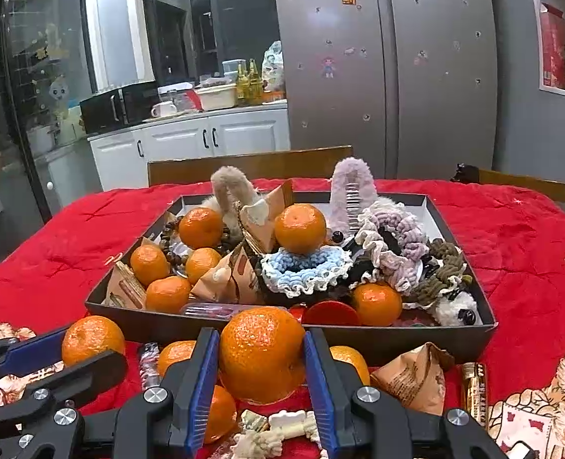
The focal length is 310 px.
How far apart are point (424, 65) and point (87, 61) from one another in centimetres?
216.7

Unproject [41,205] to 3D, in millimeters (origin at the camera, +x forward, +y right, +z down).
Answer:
(1391, -1396, -179)

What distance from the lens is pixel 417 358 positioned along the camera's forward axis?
150 millimetres

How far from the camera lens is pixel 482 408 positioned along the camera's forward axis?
0.450 ft

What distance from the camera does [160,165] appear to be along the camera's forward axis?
679 mm

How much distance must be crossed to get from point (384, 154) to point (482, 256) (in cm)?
96.6

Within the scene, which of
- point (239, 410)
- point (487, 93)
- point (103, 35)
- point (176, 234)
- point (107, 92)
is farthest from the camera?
point (103, 35)

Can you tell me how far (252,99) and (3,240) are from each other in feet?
5.261

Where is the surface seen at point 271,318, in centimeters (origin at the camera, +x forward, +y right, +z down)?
(11.4, -0.4, 3.4)

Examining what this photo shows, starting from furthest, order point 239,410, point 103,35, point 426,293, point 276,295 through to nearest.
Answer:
point 103,35 > point 276,295 > point 426,293 > point 239,410

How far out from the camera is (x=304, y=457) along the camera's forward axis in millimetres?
135

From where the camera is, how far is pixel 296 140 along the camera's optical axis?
120.6cm

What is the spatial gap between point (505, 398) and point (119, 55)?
2.488 metres

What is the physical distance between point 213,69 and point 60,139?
1.149 metres

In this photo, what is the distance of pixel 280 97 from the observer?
1.619m

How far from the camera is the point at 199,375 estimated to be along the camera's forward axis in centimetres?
8.2

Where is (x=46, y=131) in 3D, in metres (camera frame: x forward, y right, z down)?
(1.410, -1.421, -0.648)

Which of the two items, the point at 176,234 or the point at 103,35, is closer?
the point at 176,234

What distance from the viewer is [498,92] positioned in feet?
3.224

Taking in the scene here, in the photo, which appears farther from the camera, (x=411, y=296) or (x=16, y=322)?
(x=16, y=322)

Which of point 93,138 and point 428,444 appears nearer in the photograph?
point 428,444

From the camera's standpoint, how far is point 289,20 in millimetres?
966
